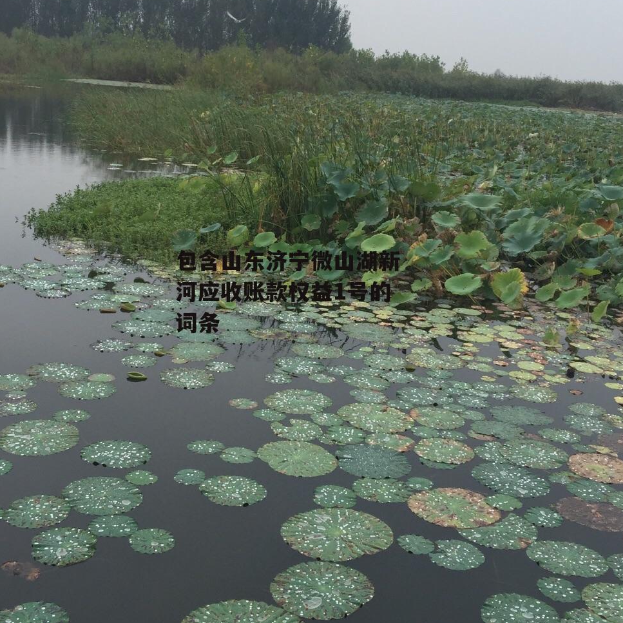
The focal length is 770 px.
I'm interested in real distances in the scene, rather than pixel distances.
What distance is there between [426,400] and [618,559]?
0.95 m

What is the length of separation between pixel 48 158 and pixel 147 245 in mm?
4381

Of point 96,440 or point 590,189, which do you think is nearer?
point 96,440

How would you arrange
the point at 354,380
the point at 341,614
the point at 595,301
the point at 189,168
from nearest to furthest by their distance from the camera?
1. the point at 341,614
2. the point at 354,380
3. the point at 595,301
4. the point at 189,168

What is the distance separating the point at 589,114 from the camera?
798 inches

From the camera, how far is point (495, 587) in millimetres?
1728

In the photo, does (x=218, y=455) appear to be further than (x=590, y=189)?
No

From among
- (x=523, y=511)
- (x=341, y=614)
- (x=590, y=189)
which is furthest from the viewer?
(x=590, y=189)

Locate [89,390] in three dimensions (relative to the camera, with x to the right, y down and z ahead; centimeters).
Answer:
(-74, 26, 257)

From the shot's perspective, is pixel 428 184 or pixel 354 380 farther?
pixel 428 184

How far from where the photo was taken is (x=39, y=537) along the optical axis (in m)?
1.75

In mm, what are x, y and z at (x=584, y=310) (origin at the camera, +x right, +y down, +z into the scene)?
(1434, -7, 4113)

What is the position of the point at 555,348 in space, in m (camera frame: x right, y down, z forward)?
(1.07, 0.16, 3.42)

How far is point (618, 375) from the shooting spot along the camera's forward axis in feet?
10.3

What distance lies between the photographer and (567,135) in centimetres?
1003

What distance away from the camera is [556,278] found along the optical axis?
4.13 m

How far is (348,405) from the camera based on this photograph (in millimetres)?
2613

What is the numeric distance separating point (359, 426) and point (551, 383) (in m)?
0.94

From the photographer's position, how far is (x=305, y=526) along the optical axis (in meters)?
1.89

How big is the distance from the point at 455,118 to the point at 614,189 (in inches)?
282

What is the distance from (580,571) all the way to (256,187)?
3.86 metres

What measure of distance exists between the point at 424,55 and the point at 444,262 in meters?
28.1

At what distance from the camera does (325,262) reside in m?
4.34
